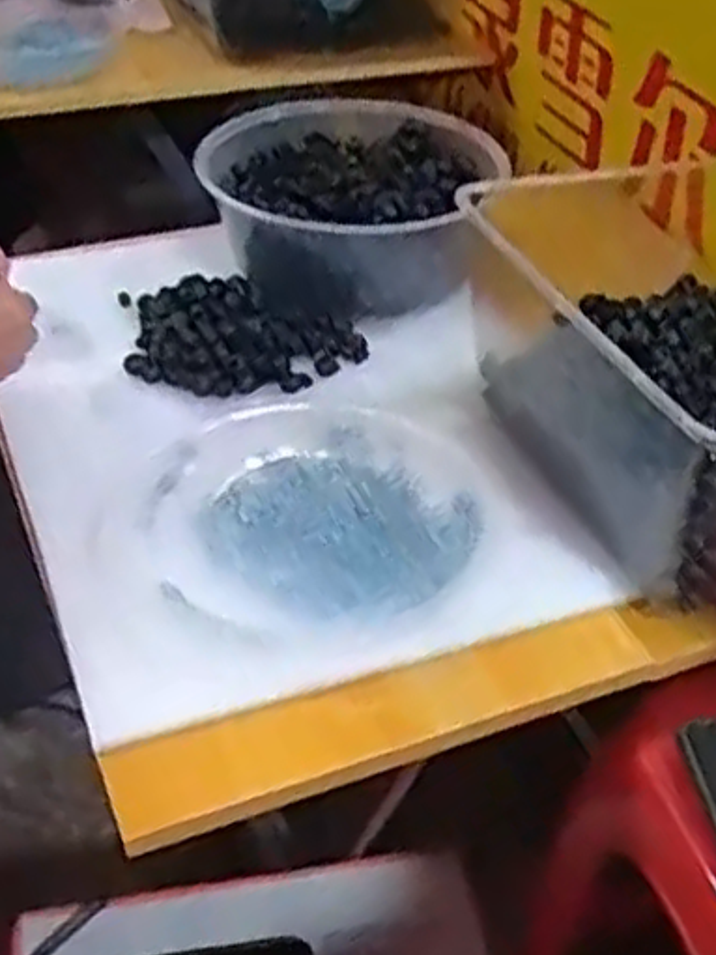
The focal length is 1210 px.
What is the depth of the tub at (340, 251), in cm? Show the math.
Edges: (194, 171), (511, 171)
Physical span: about 25.2 cm
Span in pixels = 511 - 194 = 317 px
Depth = focal length * physical span / span in pixels = 1210 * 25.2 / 317 = 96.2 cm
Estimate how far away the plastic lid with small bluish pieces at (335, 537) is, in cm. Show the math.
Edges: (148, 522), (483, 522)
Physical span: about 20.7 cm
Span in pixels = 483 - 148 = 335 px
Depth = focal length * physical span / span in pixels = 1210 * 20.7 / 335 = 74.8 cm
